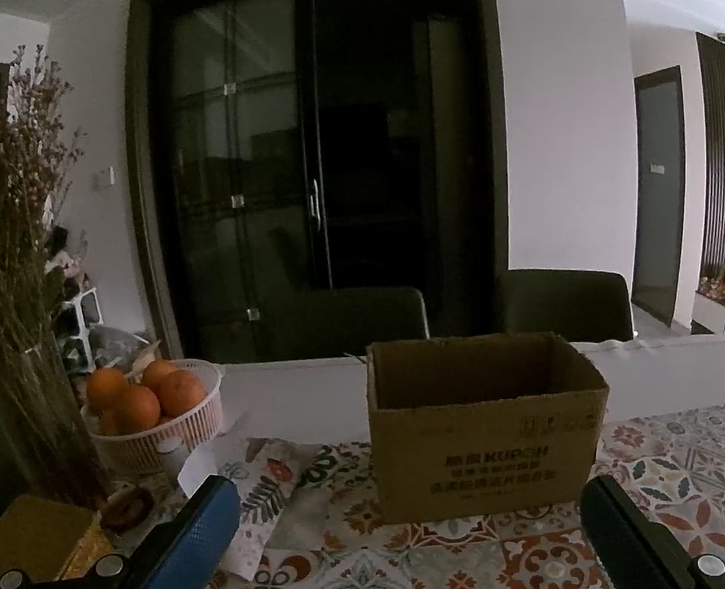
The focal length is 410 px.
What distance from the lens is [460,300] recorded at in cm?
182.7

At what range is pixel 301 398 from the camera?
26.95 inches

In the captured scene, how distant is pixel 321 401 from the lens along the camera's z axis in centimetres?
66.6

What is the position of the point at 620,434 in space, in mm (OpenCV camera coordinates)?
(360, 186, 473)

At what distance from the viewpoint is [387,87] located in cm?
158.4

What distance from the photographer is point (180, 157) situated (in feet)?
5.441

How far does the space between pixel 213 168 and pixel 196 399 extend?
4.567 feet

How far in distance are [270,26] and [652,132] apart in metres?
3.117

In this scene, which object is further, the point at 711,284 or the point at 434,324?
the point at 711,284

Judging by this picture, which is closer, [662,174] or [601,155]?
[601,155]

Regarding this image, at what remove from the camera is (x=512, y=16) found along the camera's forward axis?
1293mm

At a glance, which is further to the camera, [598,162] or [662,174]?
[662,174]

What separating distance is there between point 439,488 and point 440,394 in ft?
0.473

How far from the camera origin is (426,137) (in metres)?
1.655

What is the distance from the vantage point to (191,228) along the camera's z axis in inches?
68.60

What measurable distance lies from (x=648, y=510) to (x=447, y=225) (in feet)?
4.973

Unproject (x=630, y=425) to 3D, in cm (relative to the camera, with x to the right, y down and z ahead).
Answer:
(39.0, 18.1, 48.9)
